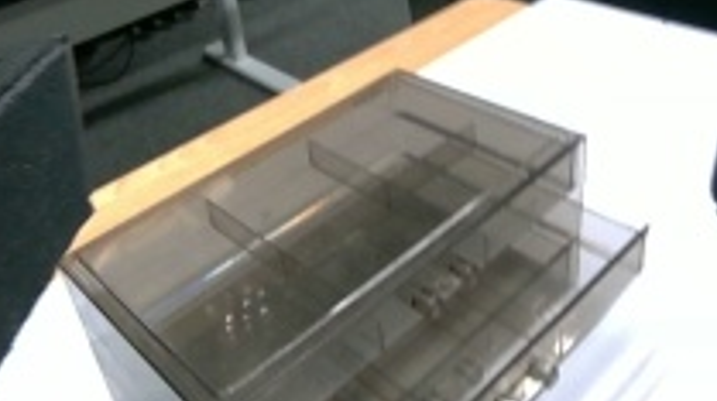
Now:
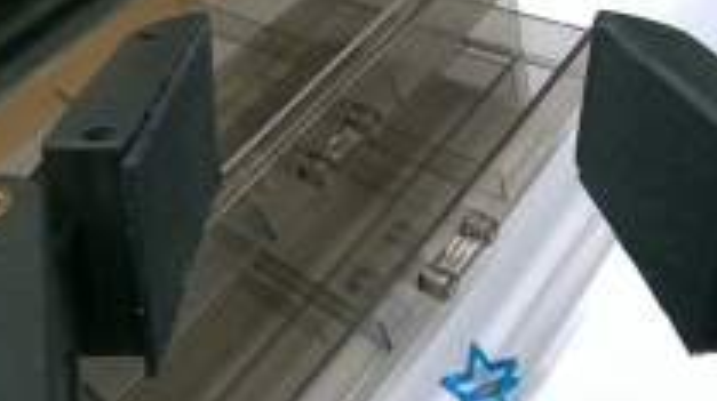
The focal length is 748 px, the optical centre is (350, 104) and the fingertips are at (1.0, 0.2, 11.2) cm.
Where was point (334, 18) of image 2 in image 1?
[434, 184]
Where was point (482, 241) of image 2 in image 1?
[543, 383]
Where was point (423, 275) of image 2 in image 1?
out of view
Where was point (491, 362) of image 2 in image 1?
out of view
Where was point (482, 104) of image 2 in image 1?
[541, 275]
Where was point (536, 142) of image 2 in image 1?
[588, 313]
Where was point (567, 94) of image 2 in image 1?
[616, 281]
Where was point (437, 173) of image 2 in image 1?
[503, 323]
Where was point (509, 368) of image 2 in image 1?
out of view
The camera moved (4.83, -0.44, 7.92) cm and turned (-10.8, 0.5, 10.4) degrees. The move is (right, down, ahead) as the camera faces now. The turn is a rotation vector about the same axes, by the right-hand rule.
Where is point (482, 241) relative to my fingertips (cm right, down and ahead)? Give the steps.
Match in image 1: (543, 383)
Lens distortion: small
With the camera's turn undone = (543, 383) rotated by (10.8, -0.5, -10.4) degrees = (560, 195)
Shift in x = 560 − 482 = 78 px
Pixels from centre = 560 − 350 = 210 px
Depth = (focal length × move right − pixels from centre × move ahead) / shift = (748 × 4.83 − 210 × 7.92) / 78 = (3612.84 − 1663.2) / 78 = 1949.64 / 78 = 25.0 cm
Right of the camera = (x − centre x) × depth / focal length = (482 − 350) × 25.0 / 748 = 4.4 cm
Down from the camera = (y − centre y) × depth / focal length = (241 − 104) × 25.0 / 748 = 4.6 cm
From the fingertips = (right, down, depth) − fingertips = (4.4, 4.6, 25.0) − (1.0, 0.2, 11.2) = (3.4, 4.4, 13.8) cm
Between the fingers? no
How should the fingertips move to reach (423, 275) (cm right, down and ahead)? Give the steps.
Match in image 1: out of view, so can't triangulate
Depth by eye ≈ 24.3 cm
Right of the camera = (x − centre x) × depth / focal length = (423 − 350) × 24.3 / 748 = 2.4 cm
Down from the camera = (y − centre y) × depth / focal length = (275 − 104) × 24.3 / 748 = 5.6 cm
From the fingertips = (right, down, depth) − fingertips = (2.4, 5.6, 24.3) − (1.0, 0.2, 11.2) = (1.4, 5.4, 13.1) cm
Between the fingers? no
